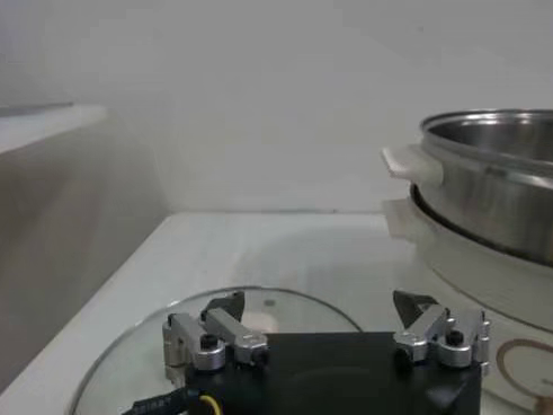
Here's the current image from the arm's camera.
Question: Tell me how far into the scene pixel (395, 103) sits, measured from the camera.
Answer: Maybe 62.2 cm.

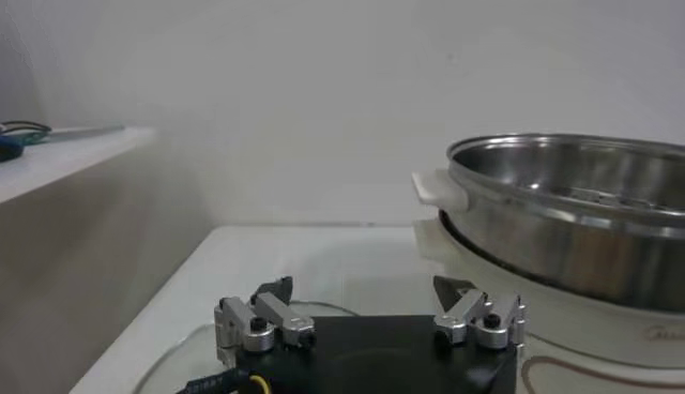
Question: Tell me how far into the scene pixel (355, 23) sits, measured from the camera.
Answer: Maybe 58.9 cm.

